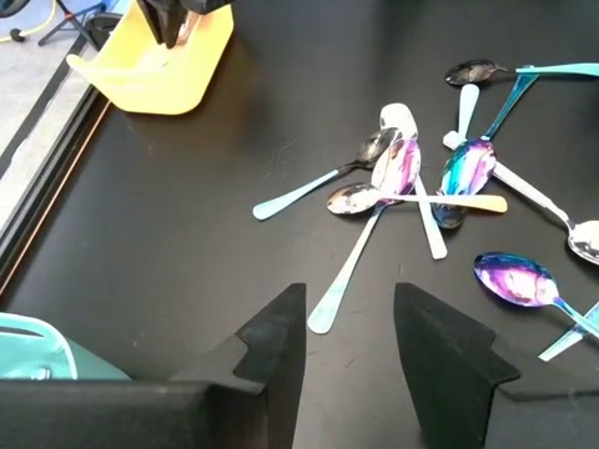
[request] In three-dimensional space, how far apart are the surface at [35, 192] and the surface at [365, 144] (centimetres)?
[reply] ~36.7 centimetres
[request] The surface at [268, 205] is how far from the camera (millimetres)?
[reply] ~412 millimetres
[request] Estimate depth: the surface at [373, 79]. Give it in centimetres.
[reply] ~47.3 centimetres
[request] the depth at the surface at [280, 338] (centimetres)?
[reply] ~7.2 centimetres
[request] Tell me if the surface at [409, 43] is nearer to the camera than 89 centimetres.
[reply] yes
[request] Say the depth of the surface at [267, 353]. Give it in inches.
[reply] ~2.6 inches
